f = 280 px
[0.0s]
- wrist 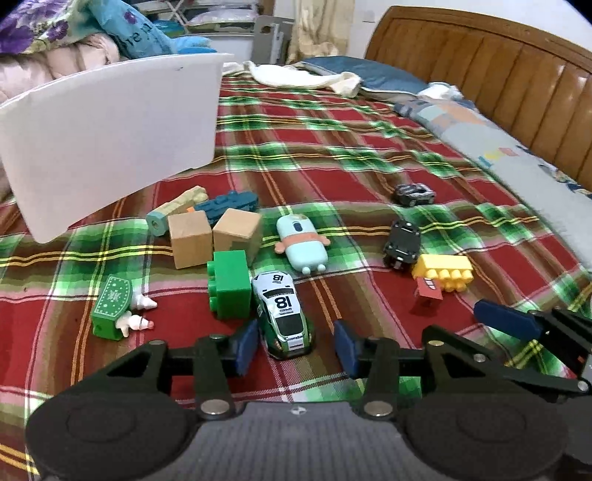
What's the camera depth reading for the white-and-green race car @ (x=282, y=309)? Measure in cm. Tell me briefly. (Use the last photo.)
About 15.5 cm from the camera.

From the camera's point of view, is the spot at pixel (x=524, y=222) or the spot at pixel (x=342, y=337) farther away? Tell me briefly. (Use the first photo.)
The spot at pixel (x=524, y=222) lies farther out.

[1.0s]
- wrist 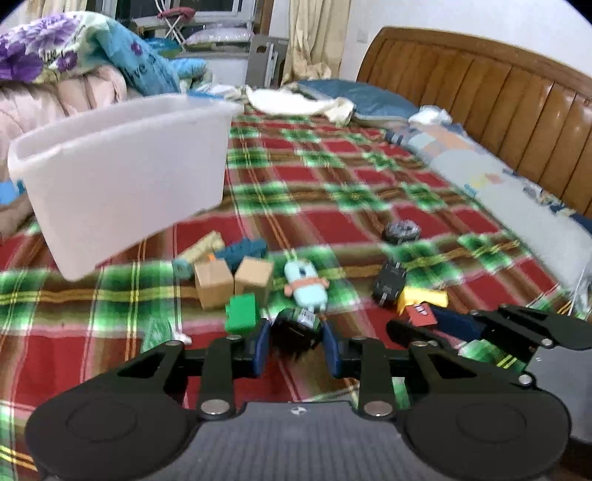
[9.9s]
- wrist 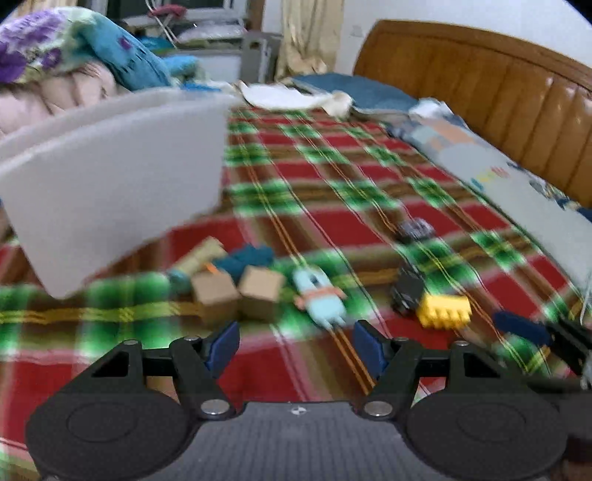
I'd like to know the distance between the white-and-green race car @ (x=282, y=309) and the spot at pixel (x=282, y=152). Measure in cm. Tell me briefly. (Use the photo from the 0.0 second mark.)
~26.8 cm

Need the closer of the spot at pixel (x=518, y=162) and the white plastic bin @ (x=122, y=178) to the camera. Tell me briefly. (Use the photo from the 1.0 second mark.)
Going with the white plastic bin @ (x=122, y=178).

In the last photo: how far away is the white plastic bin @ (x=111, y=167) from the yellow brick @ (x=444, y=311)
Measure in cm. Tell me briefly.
My estimate is 31.0 cm.

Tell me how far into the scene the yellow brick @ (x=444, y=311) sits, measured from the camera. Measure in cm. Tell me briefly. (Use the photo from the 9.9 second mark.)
22.1 cm.

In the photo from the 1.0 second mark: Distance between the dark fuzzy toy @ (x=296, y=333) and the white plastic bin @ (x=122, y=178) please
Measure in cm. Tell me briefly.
My estimate is 21.2 cm.

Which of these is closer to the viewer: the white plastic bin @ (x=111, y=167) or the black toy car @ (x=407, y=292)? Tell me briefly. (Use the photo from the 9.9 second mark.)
It looks like the white plastic bin is nearer.

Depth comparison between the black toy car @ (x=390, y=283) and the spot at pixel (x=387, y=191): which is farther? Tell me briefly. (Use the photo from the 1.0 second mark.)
The spot at pixel (x=387, y=191) is farther.

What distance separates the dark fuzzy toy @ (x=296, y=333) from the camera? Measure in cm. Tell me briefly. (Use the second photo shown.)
That's 14.8 cm.

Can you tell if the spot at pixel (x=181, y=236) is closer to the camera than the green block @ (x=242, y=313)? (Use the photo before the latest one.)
no

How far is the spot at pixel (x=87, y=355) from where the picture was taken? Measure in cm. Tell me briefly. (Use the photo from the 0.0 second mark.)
Depth: 12.5 cm.

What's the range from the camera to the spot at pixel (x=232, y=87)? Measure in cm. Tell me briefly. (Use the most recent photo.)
That's 89.7 cm.

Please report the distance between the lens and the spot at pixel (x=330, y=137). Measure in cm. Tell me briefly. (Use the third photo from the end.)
Maybe 43.1 cm.

